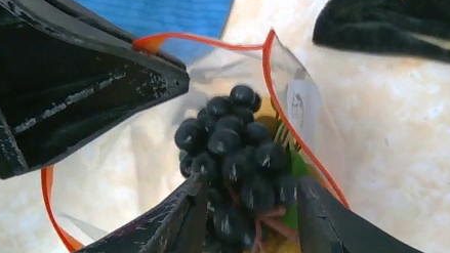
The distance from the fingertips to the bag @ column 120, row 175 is 0.359 m.
